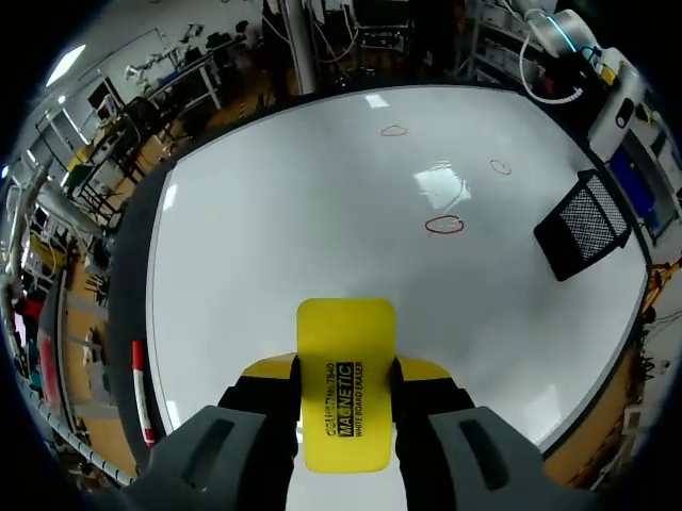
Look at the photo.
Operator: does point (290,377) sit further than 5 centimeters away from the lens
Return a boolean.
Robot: true
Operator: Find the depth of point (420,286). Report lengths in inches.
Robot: about 7.2 inches
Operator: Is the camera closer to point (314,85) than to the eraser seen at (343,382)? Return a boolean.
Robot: false
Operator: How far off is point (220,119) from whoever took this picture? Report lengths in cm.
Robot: about 189.5 centimeters
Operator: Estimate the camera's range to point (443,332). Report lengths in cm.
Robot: about 16.4 centimeters
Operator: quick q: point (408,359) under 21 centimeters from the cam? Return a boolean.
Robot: true
